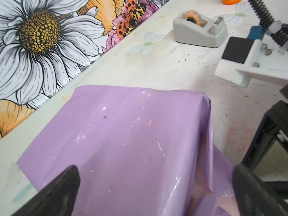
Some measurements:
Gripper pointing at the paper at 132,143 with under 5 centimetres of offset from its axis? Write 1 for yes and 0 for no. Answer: 1
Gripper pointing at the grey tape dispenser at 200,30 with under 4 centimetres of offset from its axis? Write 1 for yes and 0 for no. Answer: 0
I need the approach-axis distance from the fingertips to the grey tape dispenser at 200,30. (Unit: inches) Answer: around 11.4 inches
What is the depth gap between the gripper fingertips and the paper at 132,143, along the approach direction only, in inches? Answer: around 2.1 inches
